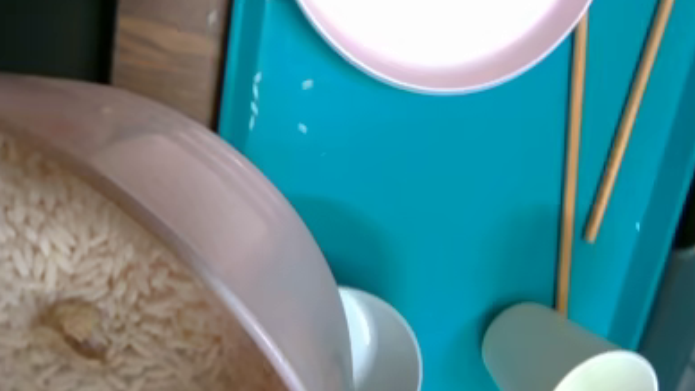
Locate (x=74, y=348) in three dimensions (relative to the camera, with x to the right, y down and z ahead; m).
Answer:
(-0.062, 0.035, 0.130)

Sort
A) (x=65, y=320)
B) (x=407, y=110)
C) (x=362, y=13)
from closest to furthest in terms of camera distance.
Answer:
1. (x=65, y=320)
2. (x=362, y=13)
3. (x=407, y=110)

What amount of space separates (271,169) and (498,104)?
0.449ft

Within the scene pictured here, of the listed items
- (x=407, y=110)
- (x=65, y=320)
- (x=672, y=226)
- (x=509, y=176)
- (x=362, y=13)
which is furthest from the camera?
(x=672, y=226)

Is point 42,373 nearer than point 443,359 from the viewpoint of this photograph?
Yes

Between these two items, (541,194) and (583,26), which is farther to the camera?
(541,194)

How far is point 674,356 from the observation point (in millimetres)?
383

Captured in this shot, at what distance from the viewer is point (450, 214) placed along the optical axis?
349 mm

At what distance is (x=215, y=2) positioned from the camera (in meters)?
0.285

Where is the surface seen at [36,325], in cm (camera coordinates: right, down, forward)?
(-7.0, 2.9, 12.9)

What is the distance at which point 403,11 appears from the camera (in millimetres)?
305

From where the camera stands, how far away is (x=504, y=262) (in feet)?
1.212

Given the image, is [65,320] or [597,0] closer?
[65,320]

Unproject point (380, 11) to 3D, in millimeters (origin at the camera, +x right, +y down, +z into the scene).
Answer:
(17, -94, 301)

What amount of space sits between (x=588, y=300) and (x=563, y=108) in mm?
138

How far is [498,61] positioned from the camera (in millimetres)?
319

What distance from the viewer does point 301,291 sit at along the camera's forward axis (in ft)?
0.306

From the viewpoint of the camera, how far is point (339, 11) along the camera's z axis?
29.4 cm

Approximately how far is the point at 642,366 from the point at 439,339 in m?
0.118

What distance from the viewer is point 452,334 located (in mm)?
373

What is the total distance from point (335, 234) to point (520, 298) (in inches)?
5.45

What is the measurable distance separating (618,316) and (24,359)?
387 millimetres
